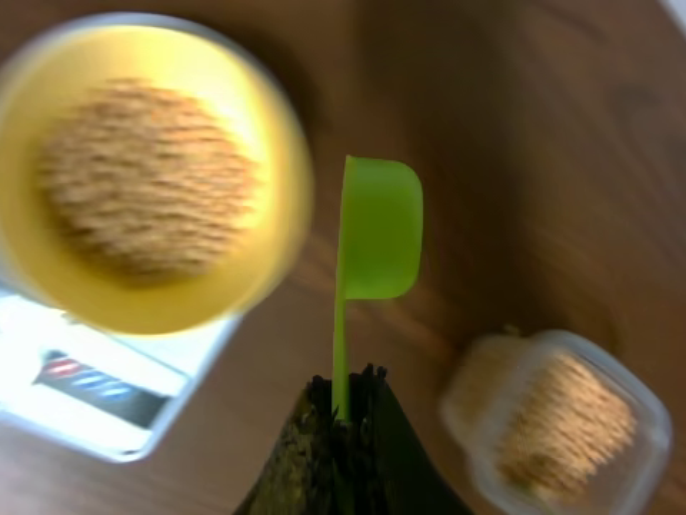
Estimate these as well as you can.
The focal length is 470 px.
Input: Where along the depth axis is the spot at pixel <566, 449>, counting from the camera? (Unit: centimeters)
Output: 34.3 centimeters
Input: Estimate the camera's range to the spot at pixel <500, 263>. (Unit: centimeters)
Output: 35.5 centimeters
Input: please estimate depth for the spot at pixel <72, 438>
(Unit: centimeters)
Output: 24.1 centimeters
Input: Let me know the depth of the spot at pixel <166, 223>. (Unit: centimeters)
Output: 21.6 centimeters
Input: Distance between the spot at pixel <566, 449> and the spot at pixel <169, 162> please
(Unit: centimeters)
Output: 33.4 centimeters
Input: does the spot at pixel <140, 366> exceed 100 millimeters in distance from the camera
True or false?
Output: true
